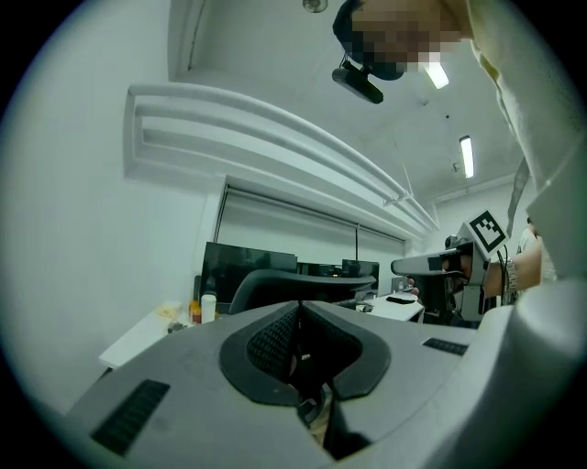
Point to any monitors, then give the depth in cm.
<247, 267>, 83.8 cm
